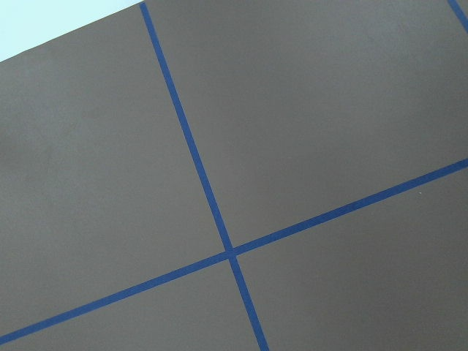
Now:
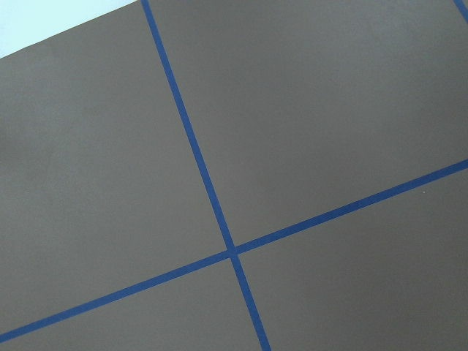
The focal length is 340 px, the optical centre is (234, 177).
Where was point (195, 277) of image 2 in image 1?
[194, 278]
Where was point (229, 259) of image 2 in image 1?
[227, 261]
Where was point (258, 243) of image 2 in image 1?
[256, 244]
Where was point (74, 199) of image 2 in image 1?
[74, 202]
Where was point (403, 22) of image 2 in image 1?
[399, 24]
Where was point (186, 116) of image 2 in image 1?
[184, 118]
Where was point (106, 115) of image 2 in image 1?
[105, 118]
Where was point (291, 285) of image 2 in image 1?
[289, 286]
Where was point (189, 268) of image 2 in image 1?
[187, 270]
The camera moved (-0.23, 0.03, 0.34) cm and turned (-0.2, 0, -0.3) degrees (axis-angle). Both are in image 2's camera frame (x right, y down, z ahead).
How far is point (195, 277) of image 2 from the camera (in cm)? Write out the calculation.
Match in image 1: (194, 278)
Lens distortion: small
Without the rotation = (194, 278) rotated by (0.2, 0, 0.3) degrees = (194, 276)
Parallax in x = 194 - 195 = -1 px, too small to triangulate
Depth by eye ≈ 42.4 cm
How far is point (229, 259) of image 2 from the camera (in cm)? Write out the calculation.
Match in image 1: (227, 261)
Lens distortion: small
Without the rotation = (227, 261) rotated by (0.2, 0, 0.3) degrees = (227, 260)
Parallax in x = 227 - 229 = -2 px, too small to triangulate
Depth by eye ≈ 42.4 cm
